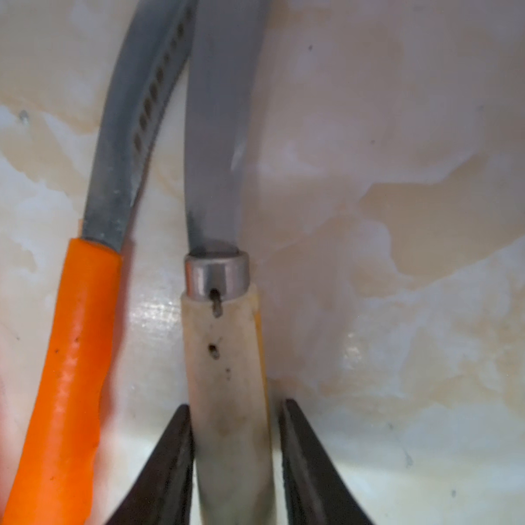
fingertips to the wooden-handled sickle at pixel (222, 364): 3.1 cm
